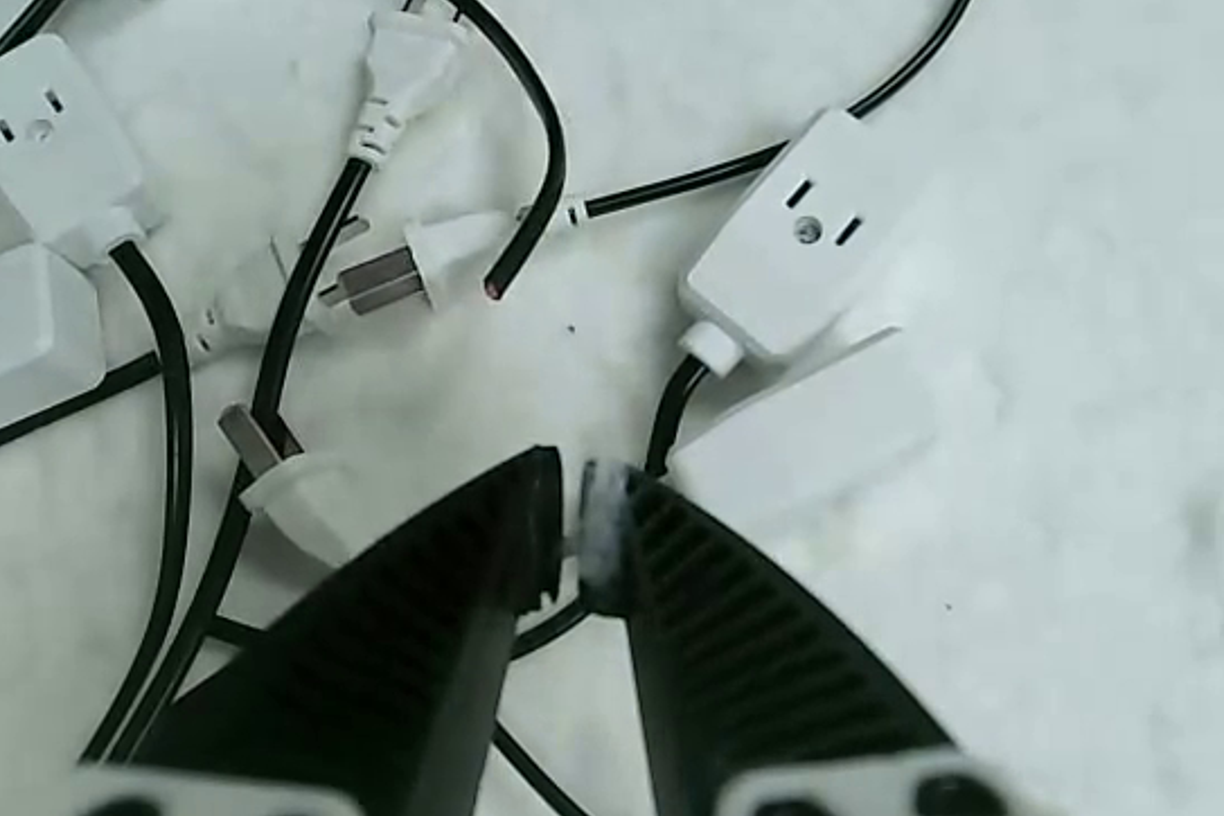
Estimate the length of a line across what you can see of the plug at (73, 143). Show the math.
Real size: about 2.8 cm
Opposite edges: (3, 190), (114, 117)
Apparent size = sqrt((114 - 3)^2 + (190 - 117)^2) = 133 px
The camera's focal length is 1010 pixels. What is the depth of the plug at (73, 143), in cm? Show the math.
Depth = focal length * real size / apparent size = 1010 * 2.8 / 133 = 21.3 cm
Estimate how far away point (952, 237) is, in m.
0.22
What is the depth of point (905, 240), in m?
0.22
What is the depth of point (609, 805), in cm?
18.8
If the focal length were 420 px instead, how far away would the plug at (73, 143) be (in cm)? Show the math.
Depth = focal length * real size / apparent size = 420 * 2.8 / 133 = 8.8 cm
